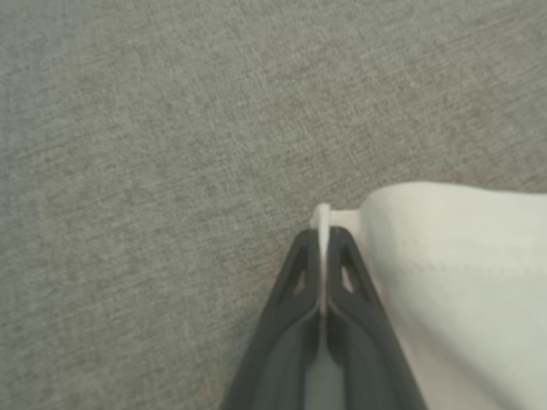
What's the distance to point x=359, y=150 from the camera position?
3.9in

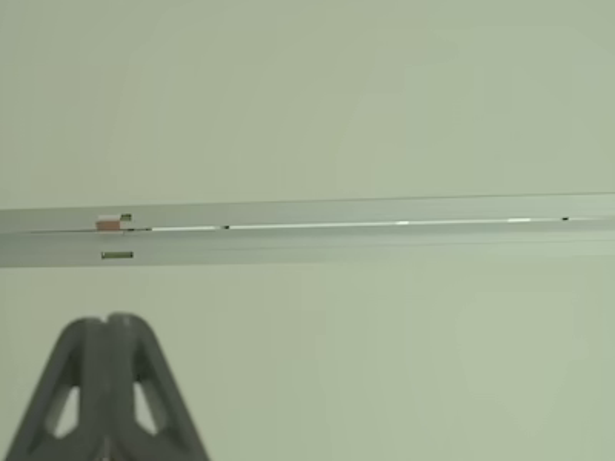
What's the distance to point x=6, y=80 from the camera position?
26.2in

